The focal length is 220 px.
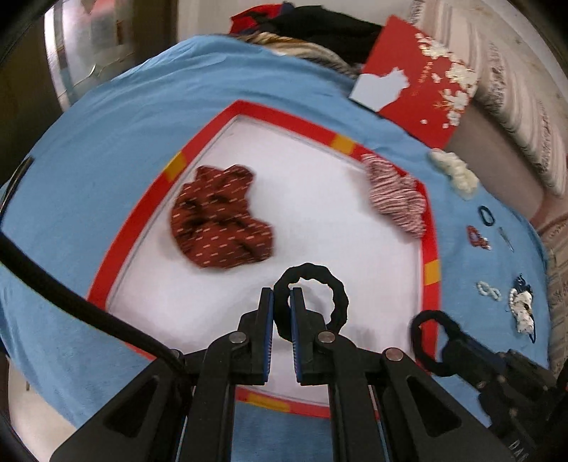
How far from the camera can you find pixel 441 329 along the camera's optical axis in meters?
0.176

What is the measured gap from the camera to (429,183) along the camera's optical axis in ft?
0.940

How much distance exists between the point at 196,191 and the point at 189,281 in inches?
2.52

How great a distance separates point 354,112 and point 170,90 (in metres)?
0.327

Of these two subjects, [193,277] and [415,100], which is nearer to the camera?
[193,277]

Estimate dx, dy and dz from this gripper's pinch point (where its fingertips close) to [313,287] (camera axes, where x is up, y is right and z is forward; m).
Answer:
(-0.003, 0.024, 0.033)

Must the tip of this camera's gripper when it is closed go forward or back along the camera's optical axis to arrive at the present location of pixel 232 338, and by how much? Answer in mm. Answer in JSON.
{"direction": "back", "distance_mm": 52}

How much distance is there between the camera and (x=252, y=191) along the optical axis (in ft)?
0.634

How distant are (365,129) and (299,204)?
8.70 inches

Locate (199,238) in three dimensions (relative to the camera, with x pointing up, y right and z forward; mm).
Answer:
(0, -54, 135)

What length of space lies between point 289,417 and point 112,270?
0.535ft

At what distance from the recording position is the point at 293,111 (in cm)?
28.5

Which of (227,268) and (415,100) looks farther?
(415,100)

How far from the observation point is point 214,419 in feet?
0.134

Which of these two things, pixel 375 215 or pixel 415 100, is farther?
pixel 415 100

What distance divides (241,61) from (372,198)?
0.398 meters

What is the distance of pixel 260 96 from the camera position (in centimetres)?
29.1

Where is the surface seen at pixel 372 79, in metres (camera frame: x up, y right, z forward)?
(0.314, 0.178, 0.319)

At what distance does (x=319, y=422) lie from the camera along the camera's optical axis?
0.116m

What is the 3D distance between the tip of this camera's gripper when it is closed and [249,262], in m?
0.041

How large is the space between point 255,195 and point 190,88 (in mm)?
267

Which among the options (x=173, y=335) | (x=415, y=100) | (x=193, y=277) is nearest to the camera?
(x=173, y=335)

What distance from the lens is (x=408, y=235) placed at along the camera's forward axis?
21.6 centimetres

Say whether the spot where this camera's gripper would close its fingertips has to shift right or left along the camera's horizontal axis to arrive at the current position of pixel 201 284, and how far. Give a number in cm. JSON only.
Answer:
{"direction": "left", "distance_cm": 5.8}

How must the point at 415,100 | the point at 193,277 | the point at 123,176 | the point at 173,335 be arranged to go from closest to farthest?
the point at 173,335 < the point at 193,277 < the point at 123,176 < the point at 415,100

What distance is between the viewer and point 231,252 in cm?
13.9

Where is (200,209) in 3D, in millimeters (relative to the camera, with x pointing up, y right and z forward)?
(19, -55, 136)
